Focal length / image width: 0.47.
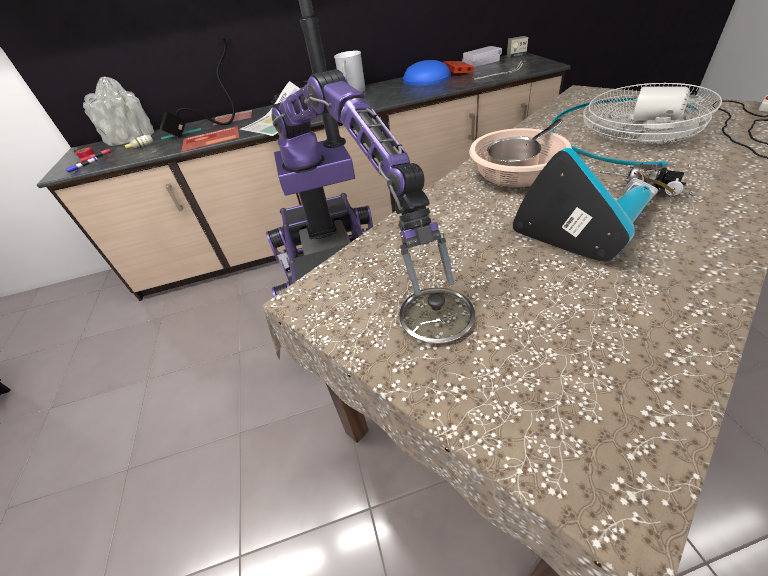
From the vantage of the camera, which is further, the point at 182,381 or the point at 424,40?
the point at 424,40

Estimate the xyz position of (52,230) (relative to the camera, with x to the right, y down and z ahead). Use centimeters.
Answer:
(-208.1, -36.1, 234.1)

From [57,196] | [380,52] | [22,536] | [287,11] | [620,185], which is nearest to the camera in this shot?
[620,185]

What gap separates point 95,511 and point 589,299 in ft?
6.065

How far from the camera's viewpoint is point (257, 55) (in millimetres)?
2056

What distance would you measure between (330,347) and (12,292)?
9.498 feet

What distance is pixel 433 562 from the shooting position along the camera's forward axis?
1.168 metres

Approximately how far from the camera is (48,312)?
7.646ft

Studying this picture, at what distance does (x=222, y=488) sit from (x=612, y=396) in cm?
137.9

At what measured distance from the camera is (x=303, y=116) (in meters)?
1.076

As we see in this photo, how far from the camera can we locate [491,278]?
0.975 m

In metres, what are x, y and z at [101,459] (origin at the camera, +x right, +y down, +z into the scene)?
(-1.181, 0.717, 1.559)

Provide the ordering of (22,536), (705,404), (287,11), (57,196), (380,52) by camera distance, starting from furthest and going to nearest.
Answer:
(380,52) > (287,11) > (57,196) > (22,536) > (705,404)

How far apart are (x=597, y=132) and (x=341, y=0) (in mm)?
1515

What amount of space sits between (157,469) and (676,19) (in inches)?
160.99

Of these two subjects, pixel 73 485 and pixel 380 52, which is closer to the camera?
pixel 73 485

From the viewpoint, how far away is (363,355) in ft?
2.759

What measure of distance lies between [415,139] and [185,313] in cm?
166.6

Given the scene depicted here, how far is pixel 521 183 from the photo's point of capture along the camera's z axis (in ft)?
4.109

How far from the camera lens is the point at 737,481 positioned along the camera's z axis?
1229 mm

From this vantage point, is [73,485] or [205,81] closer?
[73,485]

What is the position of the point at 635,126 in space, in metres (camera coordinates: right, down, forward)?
(0.961, -0.617, 1.425)

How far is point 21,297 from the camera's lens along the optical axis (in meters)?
2.484
